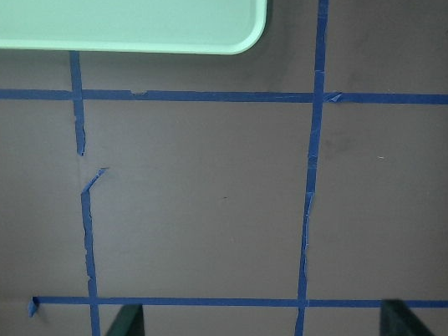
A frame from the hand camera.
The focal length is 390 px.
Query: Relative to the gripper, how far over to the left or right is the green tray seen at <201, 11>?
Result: 4.2 centimeters left
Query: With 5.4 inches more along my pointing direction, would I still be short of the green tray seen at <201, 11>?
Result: Yes
